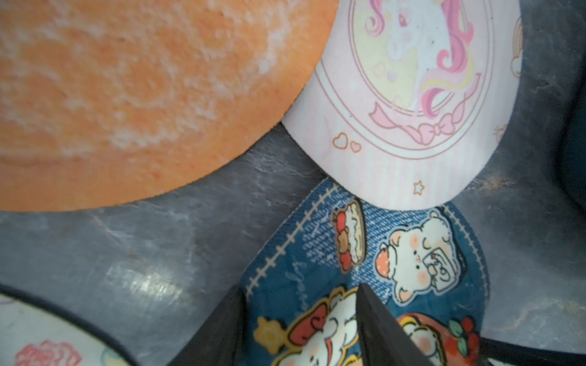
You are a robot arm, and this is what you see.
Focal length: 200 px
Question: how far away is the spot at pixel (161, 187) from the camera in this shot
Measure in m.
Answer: About 0.079 m from the camera.

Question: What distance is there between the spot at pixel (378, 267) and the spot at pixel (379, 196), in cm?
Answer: Around 3.4 cm.

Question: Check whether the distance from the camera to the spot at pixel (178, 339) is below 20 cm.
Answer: yep

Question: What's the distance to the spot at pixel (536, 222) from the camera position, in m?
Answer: It's about 0.162 m away.

